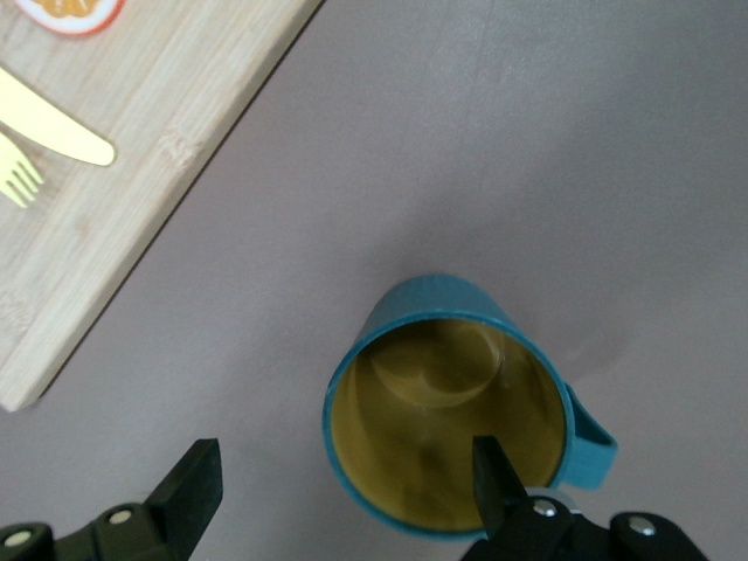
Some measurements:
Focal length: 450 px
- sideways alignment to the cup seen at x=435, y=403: right: 4 centimetres
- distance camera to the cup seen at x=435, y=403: 24 centimetres
